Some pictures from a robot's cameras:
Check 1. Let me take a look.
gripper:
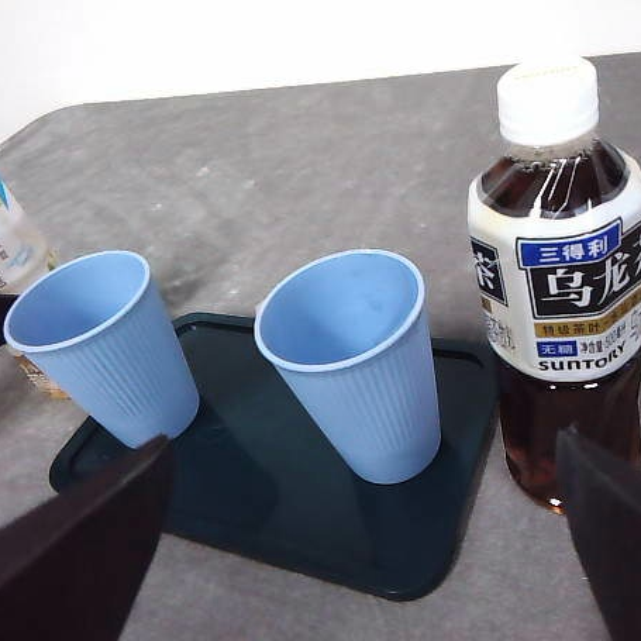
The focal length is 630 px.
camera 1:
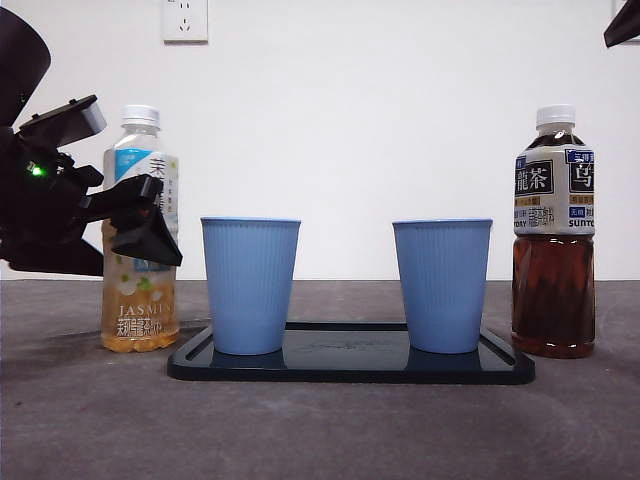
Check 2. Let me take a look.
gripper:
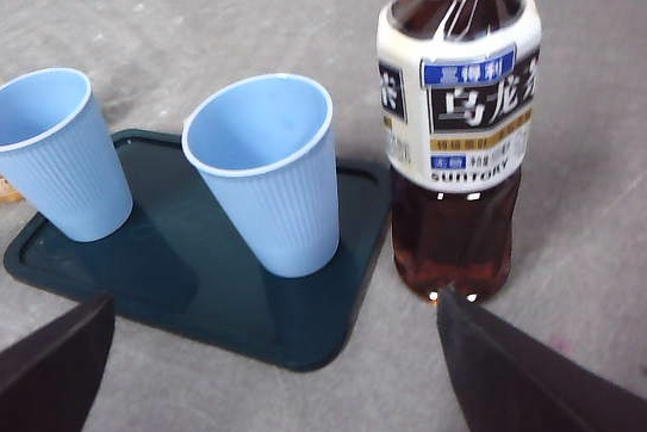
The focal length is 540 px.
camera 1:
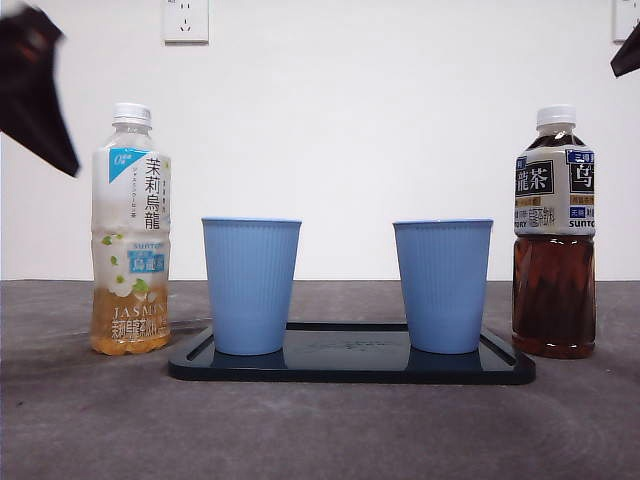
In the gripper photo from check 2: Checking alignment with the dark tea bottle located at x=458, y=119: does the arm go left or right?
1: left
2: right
2
